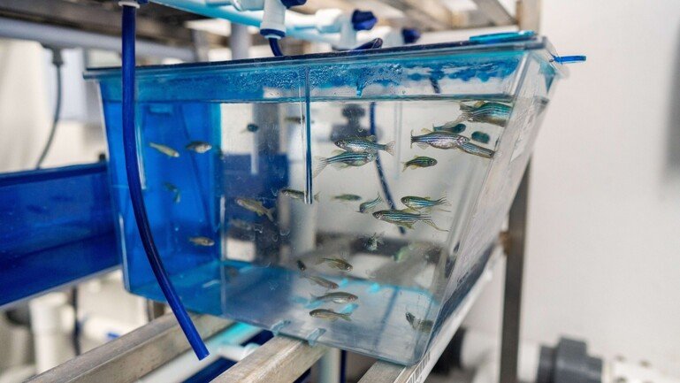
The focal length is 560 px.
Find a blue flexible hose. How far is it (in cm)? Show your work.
Position in the image: (136, 183)
Edges: (123, 8), (200, 358)
Size in pixels = √((200 - 123)² + (358 - 8)²) = 358 px
True size ≈ 18.6 cm
Distance from the camera = focal length × true size / size in pixels = 560 × 18.6 / 358 = 29.1 cm
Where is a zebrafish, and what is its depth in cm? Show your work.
Position in the image: (405, 218)
Edges: (373, 213), (447, 230)
Size in pixels = √((447 - 373)² + (230 - 213)²) = 76 px
True size ≈ 3.8 cm
Distance from the camera = focal length × true size / size in pixels = 560 × 3.8 / 76 = 28.0 cm
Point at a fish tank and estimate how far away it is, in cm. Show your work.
Position in the image: (330, 185)
Edges: (114, 217), (528, 157)
Size in pixels = √((528 - 114)² + (217 - 157)²) = 418 px
True size ≈ 22.7 cm
Distance from the camera = focal length × true size / size in pixels = 560 × 22.7 / 418 = 30.4 cm
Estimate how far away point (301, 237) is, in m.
0.315
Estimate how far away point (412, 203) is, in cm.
28.2
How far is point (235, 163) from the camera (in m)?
0.331
